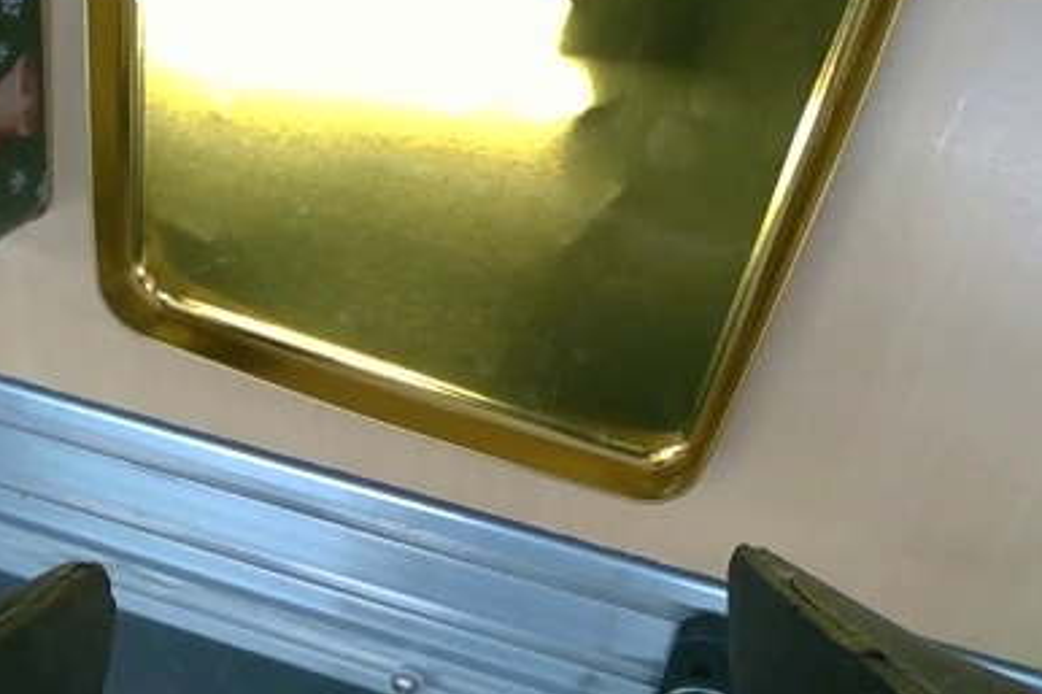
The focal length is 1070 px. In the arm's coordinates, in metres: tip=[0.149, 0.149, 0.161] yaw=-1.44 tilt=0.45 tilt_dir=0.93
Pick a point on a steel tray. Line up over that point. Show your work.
Steel tray: at (476, 76)
Going straight down, the gripper lands at: (614, 233)
Gap right in the picture ≈ -0.035 m
Gap up in the picture ≈ 0.036 m
Picture right, in the arm's axes = (cos(yaw), sin(yaw)) = (cos(-1.44), sin(-1.44)) = (0.130, -0.991)
Picture up, in the arm's axes = (-sin(yaw), cos(yaw)) = (0.991, 0.130)
Move = gap right × picture right + gap up × picture up = -0.035 × (0.130, -0.991) + 0.036 × (0.991, 0.130) = (0.031, 0.039) m
Goal = tip + move = (0.149, 0.149) + (0.031, 0.039) = (0.180, 0.188) m
Distance to move = √(0.031² + 0.039²) = 0.050 m
Lined up already (within 0.02 m)? 0.050 ≥ 0.02, so no
